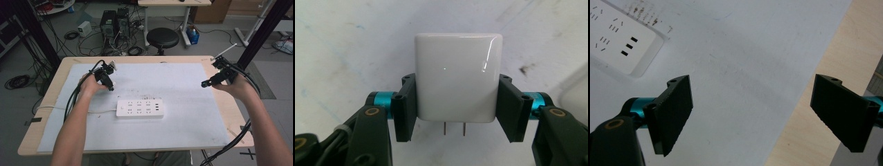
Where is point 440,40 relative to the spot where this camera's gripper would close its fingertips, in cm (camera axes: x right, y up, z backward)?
(-1.0, 3.0, 3.2)

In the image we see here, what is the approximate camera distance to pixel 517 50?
0.428 feet

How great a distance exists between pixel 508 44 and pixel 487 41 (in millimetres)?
62

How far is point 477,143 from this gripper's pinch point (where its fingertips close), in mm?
68

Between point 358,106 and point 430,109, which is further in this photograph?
point 358,106

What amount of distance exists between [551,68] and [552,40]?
0.079 feet

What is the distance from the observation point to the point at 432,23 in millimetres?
132

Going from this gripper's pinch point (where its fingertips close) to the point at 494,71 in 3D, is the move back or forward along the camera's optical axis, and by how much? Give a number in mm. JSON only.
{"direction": "back", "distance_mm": 30}

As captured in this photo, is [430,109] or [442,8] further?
[442,8]

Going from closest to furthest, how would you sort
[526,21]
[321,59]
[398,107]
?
[398,107], [526,21], [321,59]

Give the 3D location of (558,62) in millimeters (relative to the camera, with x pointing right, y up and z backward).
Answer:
(102, 18, -129)

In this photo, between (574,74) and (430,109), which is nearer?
(430,109)

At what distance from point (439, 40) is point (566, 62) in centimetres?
12.0

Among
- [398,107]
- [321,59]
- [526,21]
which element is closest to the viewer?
[398,107]

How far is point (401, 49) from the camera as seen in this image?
0.453ft

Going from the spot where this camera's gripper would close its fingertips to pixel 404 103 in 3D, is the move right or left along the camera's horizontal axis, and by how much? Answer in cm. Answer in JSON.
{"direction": "left", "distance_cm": 2.8}

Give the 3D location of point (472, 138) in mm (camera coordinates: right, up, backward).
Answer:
(30, -55, -148)

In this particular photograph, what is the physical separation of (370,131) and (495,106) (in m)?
0.068

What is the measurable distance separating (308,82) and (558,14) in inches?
9.45

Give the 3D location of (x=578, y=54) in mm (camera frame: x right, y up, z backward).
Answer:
(116, 25, -127)

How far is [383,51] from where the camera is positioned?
0.140 meters

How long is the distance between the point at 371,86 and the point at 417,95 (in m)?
0.078

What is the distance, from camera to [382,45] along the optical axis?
13.9 cm

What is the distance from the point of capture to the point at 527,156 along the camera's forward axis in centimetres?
14.7

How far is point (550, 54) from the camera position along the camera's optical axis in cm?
12.9

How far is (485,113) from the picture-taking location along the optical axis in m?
0.090

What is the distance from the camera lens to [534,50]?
0.424 feet
